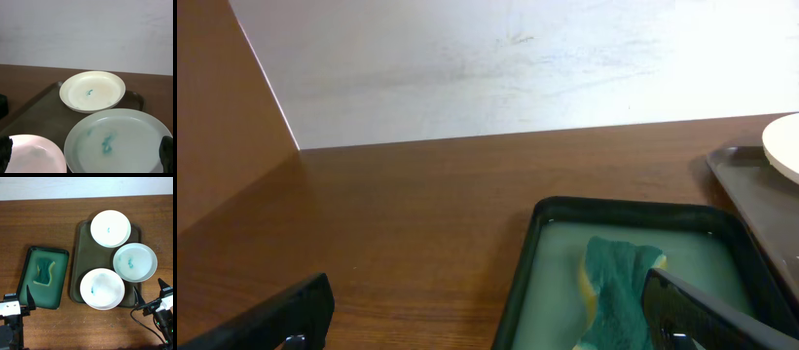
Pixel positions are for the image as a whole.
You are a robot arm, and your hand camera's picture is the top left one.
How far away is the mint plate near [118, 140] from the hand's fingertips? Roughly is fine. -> 9 inches
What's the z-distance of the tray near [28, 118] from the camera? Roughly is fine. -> 15 inches
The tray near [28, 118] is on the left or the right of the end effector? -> left
